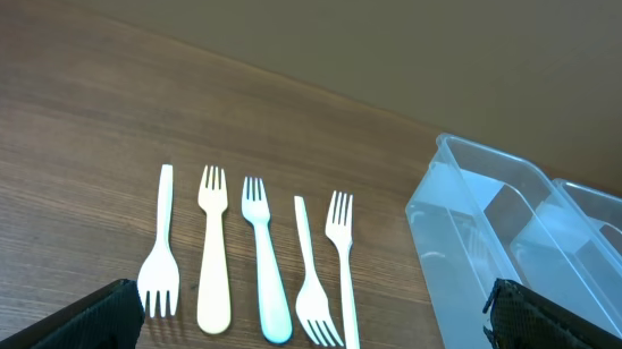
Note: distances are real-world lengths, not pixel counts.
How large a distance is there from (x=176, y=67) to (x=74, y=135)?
0.643ft

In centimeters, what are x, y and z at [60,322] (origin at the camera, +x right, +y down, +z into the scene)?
(-4.7, 2.8, 7.1)

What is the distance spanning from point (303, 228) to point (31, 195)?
0.710 feet

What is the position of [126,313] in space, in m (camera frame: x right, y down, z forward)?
(-0.045, 0.034, 0.091)

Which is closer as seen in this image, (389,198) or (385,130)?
(389,198)

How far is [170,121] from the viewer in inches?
15.81

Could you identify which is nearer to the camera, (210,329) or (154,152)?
(210,329)

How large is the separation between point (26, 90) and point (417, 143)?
1.619 ft

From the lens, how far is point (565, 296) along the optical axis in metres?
0.337

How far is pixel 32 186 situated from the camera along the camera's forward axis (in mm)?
284

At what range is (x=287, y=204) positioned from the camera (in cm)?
36.5

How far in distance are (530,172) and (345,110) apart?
0.277m

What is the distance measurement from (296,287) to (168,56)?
0.385 metres

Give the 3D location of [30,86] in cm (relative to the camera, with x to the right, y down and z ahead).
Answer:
(-28.0, -8.8, 36.8)

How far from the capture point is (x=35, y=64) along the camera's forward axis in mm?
399

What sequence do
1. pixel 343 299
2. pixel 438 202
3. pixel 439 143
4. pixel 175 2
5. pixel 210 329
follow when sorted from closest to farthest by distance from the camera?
1. pixel 210 329
2. pixel 343 299
3. pixel 438 202
4. pixel 439 143
5. pixel 175 2

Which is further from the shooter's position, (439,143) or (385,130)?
(385,130)

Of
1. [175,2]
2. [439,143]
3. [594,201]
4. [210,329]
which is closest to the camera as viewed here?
[210,329]

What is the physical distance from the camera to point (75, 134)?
0.340 metres

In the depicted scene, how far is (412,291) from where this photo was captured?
333 mm

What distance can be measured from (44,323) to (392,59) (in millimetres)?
573

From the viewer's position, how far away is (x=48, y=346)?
6.6 cm

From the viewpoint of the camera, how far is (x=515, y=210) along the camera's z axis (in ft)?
1.357
